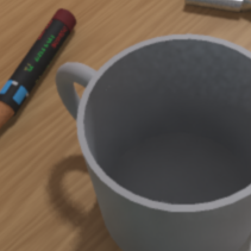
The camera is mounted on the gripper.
If you measured straight from the marker at (29, 73) to the mug at (180, 145) with a ruler, what would you get? Give it in metres. Round it. Use a full sentence. Answer: distance from the marker at (29, 73) to the mug at (180, 145) is roughly 0.11 m
When you look at this photo, can you tell me which of the two, point (133, 213) or the mug at (180, 145), is positioned farther away from the camera that took it? Use a full sentence. Answer: Measured from the camera, the farther of point (133, 213) and the mug at (180, 145) is the mug at (180, 145).
Which sits in front relative to the camera, point (227, 15) or point (69, 132)? Use a full sentence. Answer: When point (227, 15) and point (69, 132) are compared by distance to the camera, the closer is point (69, 132).
